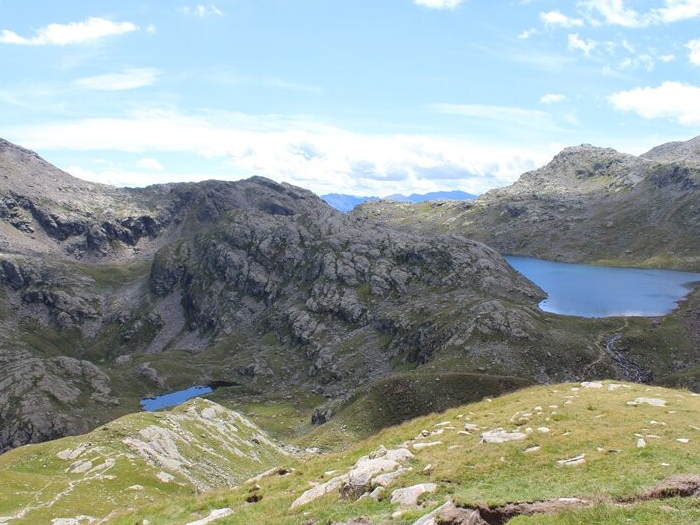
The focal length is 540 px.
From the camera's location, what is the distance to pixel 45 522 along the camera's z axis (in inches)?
1938

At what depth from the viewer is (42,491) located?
5785cm

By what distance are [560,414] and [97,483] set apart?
169ft

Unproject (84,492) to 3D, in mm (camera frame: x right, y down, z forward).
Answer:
(-29042, 25186, 57780)

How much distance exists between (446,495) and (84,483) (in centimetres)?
5095

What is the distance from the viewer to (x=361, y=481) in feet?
94.7

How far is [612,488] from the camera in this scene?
78.8 ft

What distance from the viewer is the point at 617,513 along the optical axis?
66.4 feet

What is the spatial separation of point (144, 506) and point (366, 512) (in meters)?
18.9

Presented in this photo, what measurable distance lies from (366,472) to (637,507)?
13818 millimetres

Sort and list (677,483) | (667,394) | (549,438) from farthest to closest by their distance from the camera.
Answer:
(667,394), (549,438), (677,483)

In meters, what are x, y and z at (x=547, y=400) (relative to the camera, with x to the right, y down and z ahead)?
(16.45, 11.54, 45.13)

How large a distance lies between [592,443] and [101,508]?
48.7m

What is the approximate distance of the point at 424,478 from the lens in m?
28.3

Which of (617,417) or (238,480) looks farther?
(238,480)

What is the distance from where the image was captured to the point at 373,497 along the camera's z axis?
27124 mm

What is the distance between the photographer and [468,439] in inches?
1437

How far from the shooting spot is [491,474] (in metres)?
28.4

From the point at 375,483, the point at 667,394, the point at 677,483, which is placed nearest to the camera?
the point at 677,483

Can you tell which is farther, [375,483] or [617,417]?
[617,417]

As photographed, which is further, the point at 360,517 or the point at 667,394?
the point at 667,394

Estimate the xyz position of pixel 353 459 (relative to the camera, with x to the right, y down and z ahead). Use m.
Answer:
(0.23, 13.75, 37.32)

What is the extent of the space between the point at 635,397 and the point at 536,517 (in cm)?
2795
